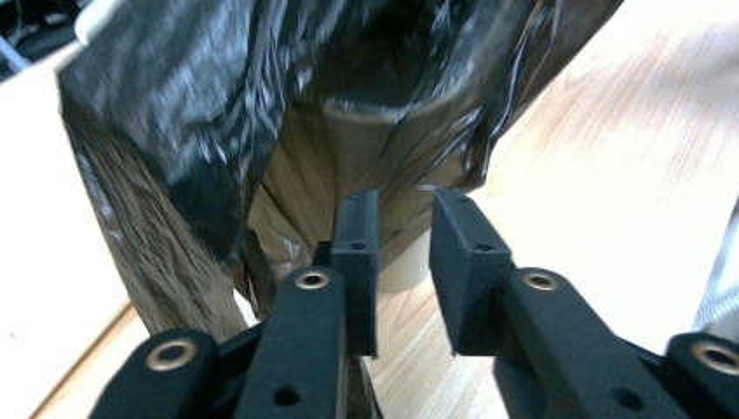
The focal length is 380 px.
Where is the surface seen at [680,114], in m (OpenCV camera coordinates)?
(0.230, -0.071, 0.277)

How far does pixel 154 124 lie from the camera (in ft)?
0.298

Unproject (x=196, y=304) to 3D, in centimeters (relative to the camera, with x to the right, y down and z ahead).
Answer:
(-4.6, 2.5, 9.9)

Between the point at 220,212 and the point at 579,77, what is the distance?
0.324 m

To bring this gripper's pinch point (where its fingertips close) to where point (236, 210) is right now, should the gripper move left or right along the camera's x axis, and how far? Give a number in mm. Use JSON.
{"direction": "left", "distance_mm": 39}

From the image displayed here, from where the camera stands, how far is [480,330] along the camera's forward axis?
8.1cm

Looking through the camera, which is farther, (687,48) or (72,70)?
(687,48)

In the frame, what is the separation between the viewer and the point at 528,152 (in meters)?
0.273

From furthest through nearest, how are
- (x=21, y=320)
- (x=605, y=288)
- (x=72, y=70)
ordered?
1. (x=21, y=320)
2. (x=605, y=288)
3. (x=72, y=70)

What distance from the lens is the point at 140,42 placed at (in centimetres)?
9.5

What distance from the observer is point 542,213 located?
0.803 feet

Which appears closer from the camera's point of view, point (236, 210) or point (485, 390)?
point (236, 210)

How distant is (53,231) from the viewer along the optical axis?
0.909ft

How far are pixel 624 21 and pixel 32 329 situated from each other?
1.706 ft

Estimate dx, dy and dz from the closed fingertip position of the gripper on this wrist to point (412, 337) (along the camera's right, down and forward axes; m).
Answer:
(0.014, 0.064, 0.097)

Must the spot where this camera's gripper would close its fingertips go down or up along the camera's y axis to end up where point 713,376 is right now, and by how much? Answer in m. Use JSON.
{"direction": "down", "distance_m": 0.016}

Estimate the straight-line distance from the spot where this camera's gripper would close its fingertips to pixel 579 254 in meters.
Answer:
0.164

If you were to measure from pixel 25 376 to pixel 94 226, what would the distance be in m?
0.101

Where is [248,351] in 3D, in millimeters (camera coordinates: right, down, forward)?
(-22, 25, 67)

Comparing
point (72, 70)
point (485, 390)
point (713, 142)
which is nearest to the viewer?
point (72, 70)

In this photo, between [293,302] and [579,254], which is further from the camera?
[579,254]

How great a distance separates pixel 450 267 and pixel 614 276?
18.1cm

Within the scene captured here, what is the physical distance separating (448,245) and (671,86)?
1.038ft

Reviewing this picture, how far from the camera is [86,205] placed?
287 millimetres

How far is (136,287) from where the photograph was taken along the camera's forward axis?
4.25 inches

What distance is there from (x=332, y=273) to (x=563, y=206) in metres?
0.219

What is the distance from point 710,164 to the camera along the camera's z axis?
25.1 centimetres
